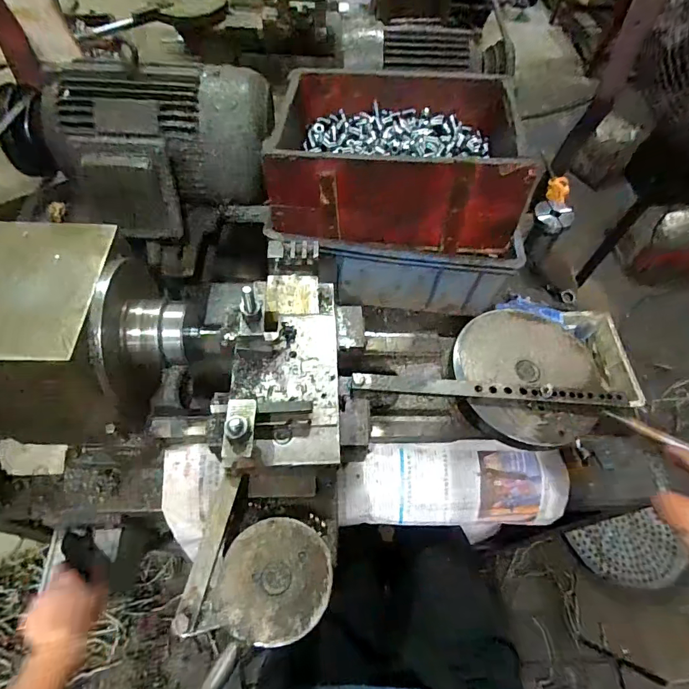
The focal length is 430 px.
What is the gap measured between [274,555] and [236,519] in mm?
60

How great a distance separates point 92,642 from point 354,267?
1.12 meters

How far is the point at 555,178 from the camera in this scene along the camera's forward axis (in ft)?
2.83

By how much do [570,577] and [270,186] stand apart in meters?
1.30

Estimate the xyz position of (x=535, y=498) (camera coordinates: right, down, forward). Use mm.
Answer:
(259, 208, 580)

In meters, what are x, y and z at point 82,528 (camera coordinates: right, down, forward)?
(-0.355, 0.249, 0.580)

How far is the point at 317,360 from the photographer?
470mm

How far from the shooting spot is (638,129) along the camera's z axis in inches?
79.09

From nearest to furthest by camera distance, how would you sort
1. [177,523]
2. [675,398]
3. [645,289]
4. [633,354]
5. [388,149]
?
[177,523], [388,149], [675,398], [645,289], [633,354]

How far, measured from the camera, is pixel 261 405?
437 millimetres

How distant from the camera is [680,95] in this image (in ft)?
5.85

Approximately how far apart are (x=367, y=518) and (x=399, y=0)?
1.15 m

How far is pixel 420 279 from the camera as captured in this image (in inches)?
28.09

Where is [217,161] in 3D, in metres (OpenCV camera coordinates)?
(-0.178, -0.257, 0.600)

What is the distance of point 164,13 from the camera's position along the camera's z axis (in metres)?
1.04

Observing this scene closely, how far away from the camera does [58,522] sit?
57.4 cm

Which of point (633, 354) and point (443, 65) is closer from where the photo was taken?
point (443, 65)

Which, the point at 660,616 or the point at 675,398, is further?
the point at 675,398

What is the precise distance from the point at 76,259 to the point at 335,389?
29.1 cm

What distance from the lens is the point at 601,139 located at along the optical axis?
6.876 ft

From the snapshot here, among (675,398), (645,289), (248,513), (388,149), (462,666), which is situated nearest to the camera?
(248,513)

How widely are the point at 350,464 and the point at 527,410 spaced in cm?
23.5
